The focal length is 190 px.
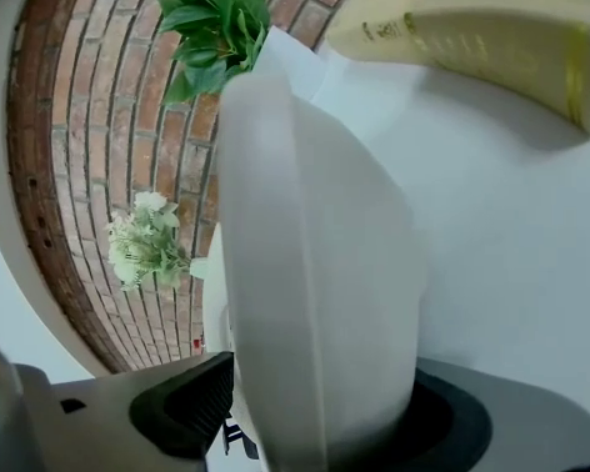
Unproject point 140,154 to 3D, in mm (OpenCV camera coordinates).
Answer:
(-331, -186, 336)

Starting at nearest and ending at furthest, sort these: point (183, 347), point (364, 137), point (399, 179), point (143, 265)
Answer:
point (399, 179) < point (364, 137) < point (143, 265) < point (183, 347)

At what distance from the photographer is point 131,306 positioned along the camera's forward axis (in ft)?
1.808

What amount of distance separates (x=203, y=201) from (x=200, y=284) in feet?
0.959

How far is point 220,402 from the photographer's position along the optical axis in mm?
64

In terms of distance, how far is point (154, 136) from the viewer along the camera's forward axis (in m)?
0.329

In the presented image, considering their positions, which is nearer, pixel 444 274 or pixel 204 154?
pixel 444 274

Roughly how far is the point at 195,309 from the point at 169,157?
534mm

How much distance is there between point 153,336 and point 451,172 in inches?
41.52

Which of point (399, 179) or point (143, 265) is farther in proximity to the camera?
point (143, 265)

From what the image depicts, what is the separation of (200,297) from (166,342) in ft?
1.355

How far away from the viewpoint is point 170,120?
32.2cm

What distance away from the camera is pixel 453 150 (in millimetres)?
77

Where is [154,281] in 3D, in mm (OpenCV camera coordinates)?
(-458, 135, 522)

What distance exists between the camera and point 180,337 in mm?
717

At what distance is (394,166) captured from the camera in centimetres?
11.2

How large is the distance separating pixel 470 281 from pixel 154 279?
0.706m

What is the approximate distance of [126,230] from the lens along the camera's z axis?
28.1 centimetres

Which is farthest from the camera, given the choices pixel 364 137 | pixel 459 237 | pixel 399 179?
pixel 364 137

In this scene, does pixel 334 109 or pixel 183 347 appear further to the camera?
pixel 183 347

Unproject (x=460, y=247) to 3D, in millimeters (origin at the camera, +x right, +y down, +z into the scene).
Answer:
(74, 3, 68)

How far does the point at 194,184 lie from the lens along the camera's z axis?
0.408 meters

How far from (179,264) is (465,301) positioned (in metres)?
0.447
